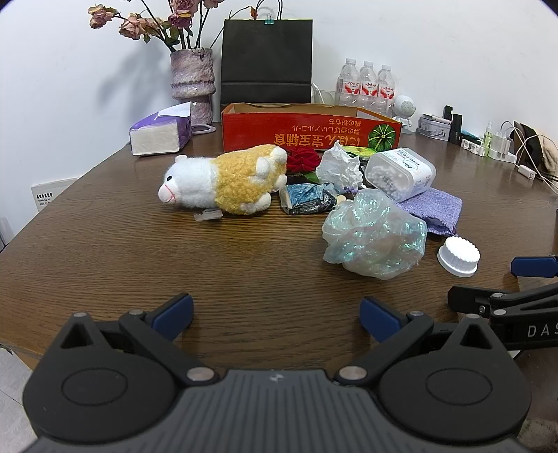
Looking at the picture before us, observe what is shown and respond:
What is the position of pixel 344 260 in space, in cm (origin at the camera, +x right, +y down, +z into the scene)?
(4.5, 1.7, 16.9)

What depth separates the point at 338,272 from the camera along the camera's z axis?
0.19m

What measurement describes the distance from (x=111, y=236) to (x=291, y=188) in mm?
188

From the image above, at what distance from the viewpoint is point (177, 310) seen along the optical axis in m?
0.12

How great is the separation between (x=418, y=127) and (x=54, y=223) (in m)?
1.07

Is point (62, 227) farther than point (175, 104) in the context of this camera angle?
No

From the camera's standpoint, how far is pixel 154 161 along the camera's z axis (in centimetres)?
41.3

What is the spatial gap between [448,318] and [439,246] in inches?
3.59

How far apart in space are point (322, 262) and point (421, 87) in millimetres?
919

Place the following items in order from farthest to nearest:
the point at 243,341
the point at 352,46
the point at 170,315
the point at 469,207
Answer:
the point at 352,46 > the point at 469,207 > the point at 243,341 > the point at 170,315

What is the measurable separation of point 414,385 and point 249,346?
10.2 centimetres

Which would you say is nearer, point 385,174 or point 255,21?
point 385,174

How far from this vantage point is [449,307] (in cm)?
15.3

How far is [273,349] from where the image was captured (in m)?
0.13

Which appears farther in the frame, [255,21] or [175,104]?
[175,104]

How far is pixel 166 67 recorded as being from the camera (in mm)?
666

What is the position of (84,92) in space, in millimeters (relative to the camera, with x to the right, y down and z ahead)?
(-717, -526, 657)

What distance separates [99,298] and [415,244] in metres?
0.22

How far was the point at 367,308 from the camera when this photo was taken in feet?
0.42

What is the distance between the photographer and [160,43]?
615mm

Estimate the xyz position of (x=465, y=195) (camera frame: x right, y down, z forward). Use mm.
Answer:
(295, -61, 329)

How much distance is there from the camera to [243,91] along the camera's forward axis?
645 millimetres

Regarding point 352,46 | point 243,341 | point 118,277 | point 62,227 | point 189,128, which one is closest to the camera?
point 243,341
